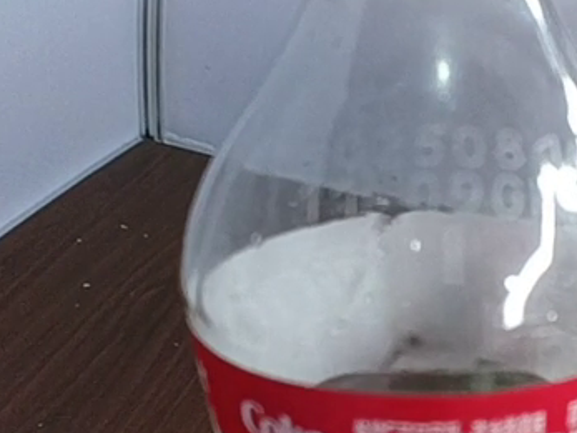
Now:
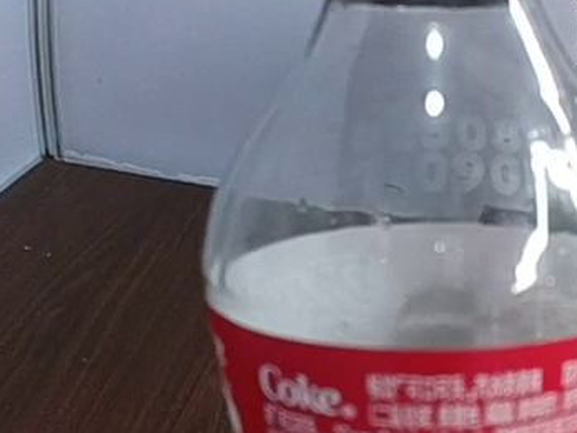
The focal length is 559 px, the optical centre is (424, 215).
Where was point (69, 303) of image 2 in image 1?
[164, 286]
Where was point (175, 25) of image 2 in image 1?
[287, 20]
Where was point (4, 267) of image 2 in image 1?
[99, 243]
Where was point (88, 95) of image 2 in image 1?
[194, 81]
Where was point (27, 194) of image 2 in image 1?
[126, 172]
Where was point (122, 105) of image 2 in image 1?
[227, 94]
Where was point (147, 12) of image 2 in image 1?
[259, 4]
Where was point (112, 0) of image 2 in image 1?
out of view
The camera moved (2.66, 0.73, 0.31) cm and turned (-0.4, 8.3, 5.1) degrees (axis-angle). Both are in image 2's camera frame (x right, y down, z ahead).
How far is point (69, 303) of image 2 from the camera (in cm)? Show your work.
Match in image 1: (164, 286)
Lens distortion: too large to triangulate
Depth ≈ 48.6 cm
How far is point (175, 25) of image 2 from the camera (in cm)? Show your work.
Match in image 1: (287, 20)
Lens distortion: too large to triangulate
Depth ≈ 68.8 cm
